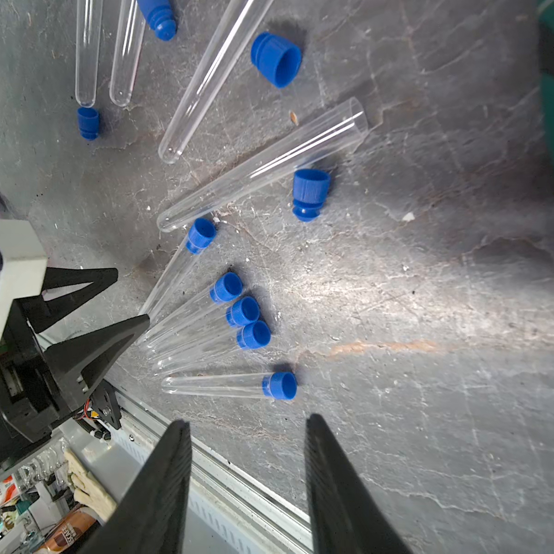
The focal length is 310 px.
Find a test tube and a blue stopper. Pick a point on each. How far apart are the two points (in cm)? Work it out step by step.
Test tube: pixel (335, 131), depth ≈ 13.6 cm
Blue stopper: pixel (277, 56), depth ≈ 12.8 cm
Difference across the image ≈ 3.7 cm
Depth difference = 13.6 - 12.8 = 0.8 cm
Distance = √(difference across the image² + depth difference²) = √(3.7² + 0.8²) = 3.8 cm
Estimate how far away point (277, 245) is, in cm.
17.6
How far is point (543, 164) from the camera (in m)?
0.100
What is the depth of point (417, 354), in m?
0.145
